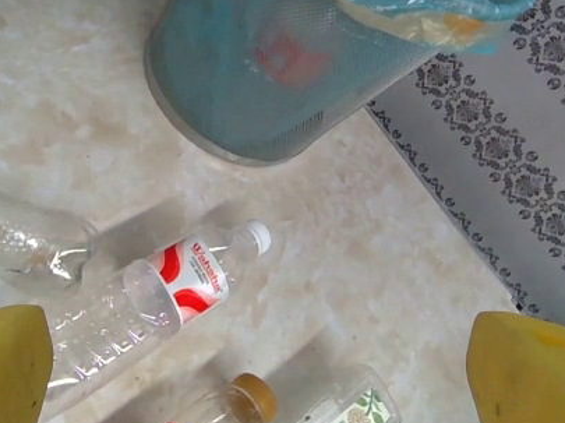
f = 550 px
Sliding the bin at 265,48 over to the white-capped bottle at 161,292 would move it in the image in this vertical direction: down.
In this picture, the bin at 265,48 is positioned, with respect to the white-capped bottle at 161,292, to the right.
